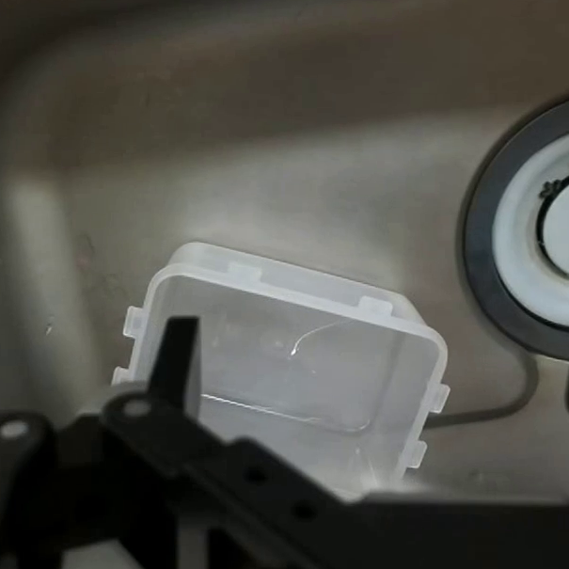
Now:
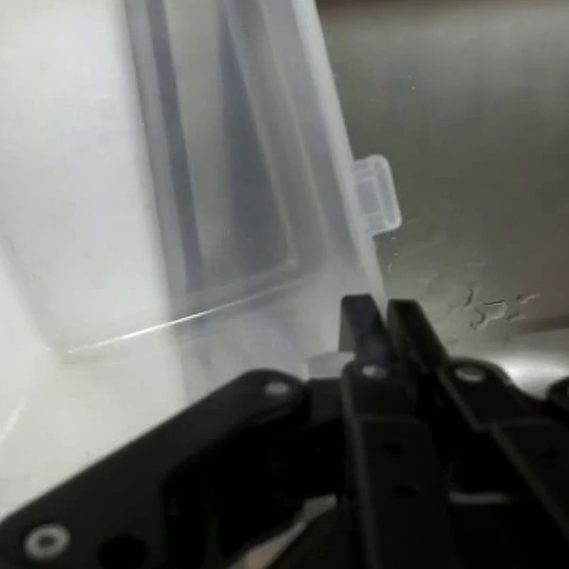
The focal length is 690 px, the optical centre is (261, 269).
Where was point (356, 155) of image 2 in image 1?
[132, 286]
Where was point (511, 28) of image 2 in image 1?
[257, 169]
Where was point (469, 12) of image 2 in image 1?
[214, 157]
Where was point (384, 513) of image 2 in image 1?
on the gripper
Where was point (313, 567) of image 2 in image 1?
on the gripper
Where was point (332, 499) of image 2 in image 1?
on the gripper
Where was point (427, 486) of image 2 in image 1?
on the gripper
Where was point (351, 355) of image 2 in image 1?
on the gripper
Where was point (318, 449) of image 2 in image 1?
on the gripper
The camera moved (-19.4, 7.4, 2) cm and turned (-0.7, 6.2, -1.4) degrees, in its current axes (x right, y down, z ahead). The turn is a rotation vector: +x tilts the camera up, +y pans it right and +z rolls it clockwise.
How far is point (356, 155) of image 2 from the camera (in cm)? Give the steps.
In image 1: (132, 286)
Lens distortion: small
Without the rotation = (132, 286) rotated by (0.7, -6.2, 1.4) degrees = (53, 274)
Disparity in x = 53 − 356 = -303 px
Pixels from centre = 53 − 261 = -208 px
Depth = (focal length × move right − pixels from centre × move ahead) / disparity = (690 × (-19.4) − (-208) × 2) / (-303) = (-13386 − (-416)) / (-303) = -12970 / (-303) = 42.8 cm
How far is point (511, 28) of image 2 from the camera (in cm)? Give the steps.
In image 1: (257, 169)
Lens distortion: small
Without the rotation = (257, 169) rotated by (0.7, -6.2, 1.4) degrees = (185, 159)
Disparity in x = 185 − 511 = -326 px
Pixels from centre = 185 − 261 = -76 px
Depth = (focal length × move right − pixels from centre × move ahead) / disparity = (690 × (-19.4) − (-76) × 2) / (-326) = (-13386 − (-152)) / (-326) = -13234 / (-326) = 40.6 cm
